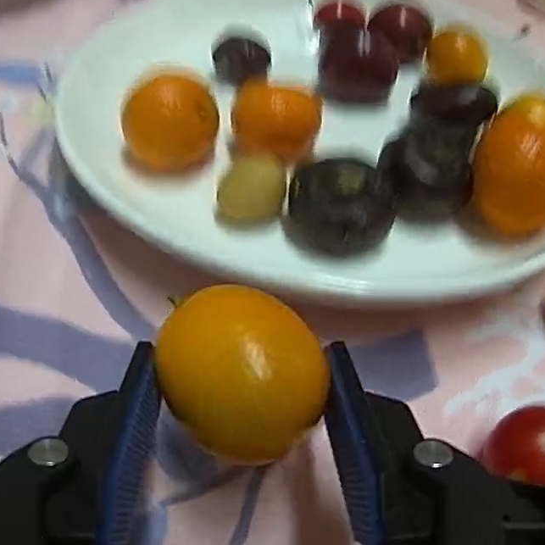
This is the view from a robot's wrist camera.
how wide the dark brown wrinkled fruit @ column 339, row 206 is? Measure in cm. 3.8cm wide.
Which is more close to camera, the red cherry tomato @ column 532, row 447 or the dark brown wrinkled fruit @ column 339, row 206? The red cherry tomato, I think.
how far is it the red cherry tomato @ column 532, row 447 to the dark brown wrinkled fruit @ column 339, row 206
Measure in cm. 10.0cm or so.
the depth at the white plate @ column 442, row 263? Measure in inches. I'd say 7.1in.
